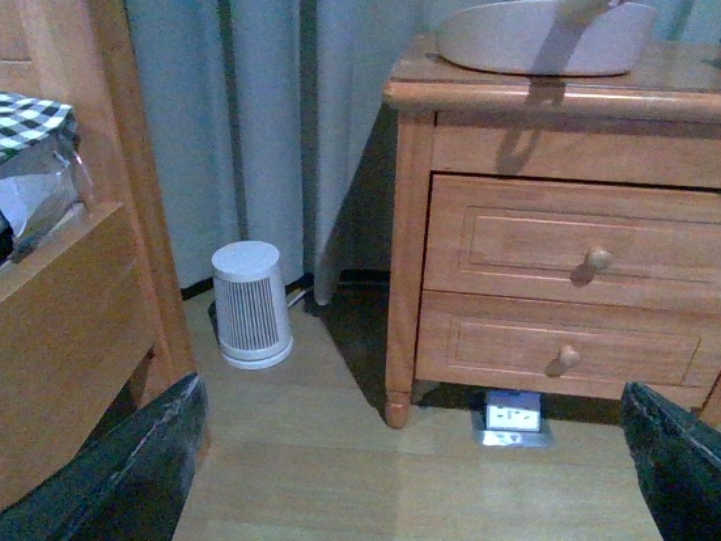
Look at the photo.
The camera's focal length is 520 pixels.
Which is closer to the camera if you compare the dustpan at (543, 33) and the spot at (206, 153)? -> the dustpan at (543, 33)
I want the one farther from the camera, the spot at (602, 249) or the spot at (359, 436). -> the spot at (359, 436)
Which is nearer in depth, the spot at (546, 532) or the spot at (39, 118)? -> the spot at (39, 118)
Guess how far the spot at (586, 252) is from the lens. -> 58 centimetres
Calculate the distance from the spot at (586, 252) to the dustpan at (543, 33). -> 23 centimetres
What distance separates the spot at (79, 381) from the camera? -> 45 centimetres
